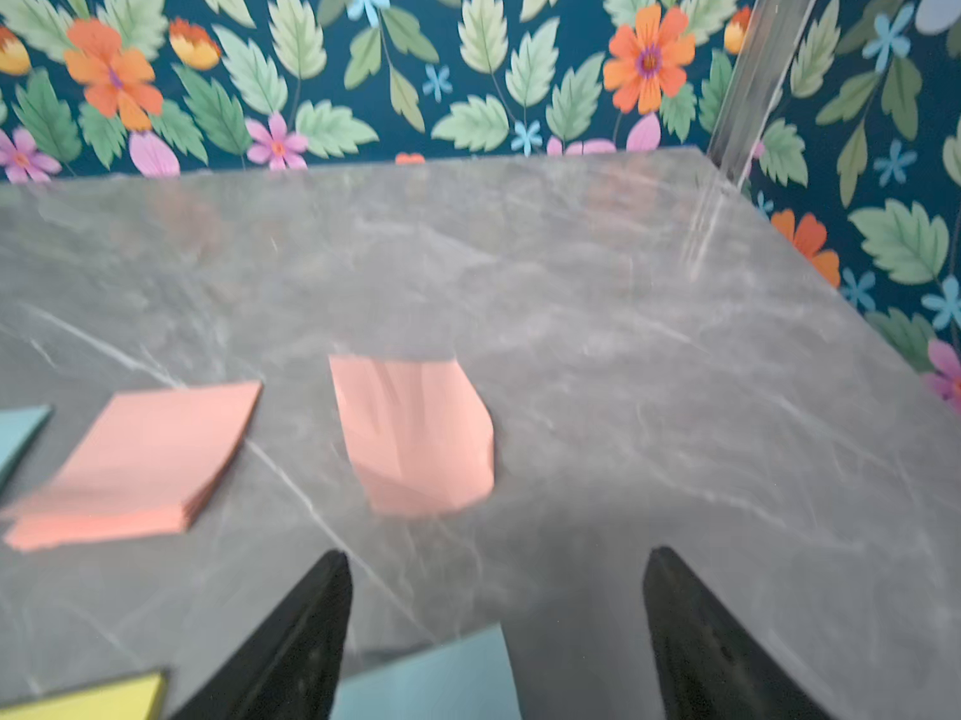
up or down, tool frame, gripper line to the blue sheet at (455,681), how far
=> Estimate: 0.078 metres down.
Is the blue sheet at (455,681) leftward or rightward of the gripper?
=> Left!
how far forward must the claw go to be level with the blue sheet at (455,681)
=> Around 0.018 metres to go.
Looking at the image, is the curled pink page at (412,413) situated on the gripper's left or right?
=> Looks like left.
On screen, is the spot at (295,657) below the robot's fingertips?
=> Yes.
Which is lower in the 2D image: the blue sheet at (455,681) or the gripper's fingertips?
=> The blue sheet at (455,681) is lower in the 2D image.
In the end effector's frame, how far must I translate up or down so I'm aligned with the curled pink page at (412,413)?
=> It's 0.041 metres down.
